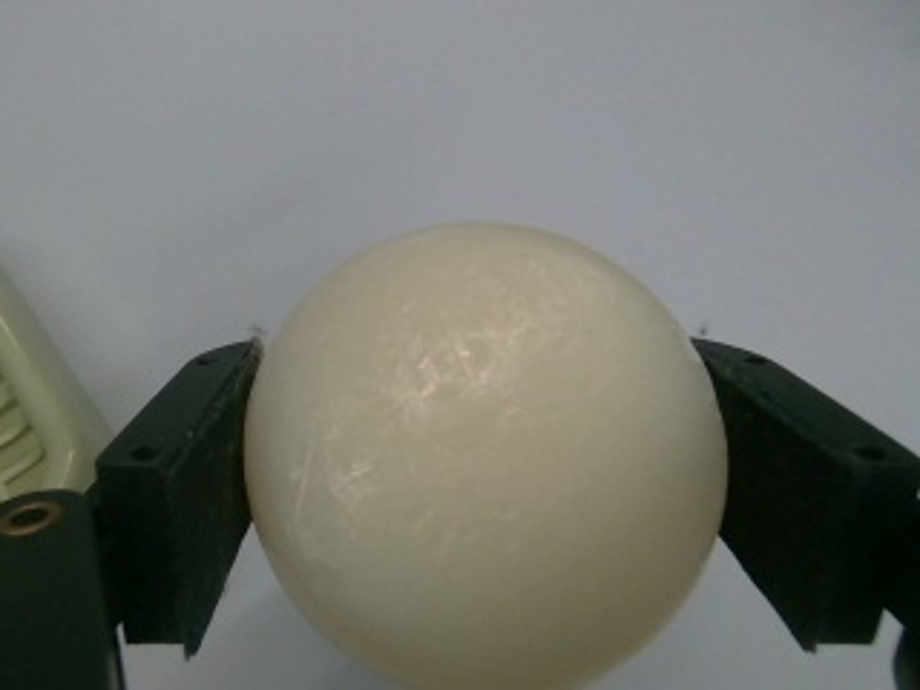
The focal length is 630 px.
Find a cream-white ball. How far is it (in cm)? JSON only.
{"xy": [487, 447], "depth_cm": 7.1}
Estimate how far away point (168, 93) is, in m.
0.241
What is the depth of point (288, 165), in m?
0.226
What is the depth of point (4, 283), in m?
0.188
